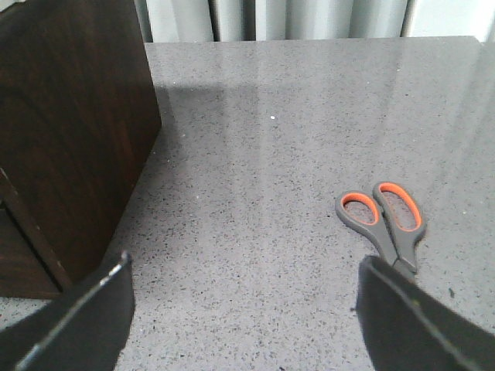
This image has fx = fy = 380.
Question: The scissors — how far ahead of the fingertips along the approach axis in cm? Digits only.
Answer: 19.3

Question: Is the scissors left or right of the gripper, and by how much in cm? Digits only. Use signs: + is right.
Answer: 12.9

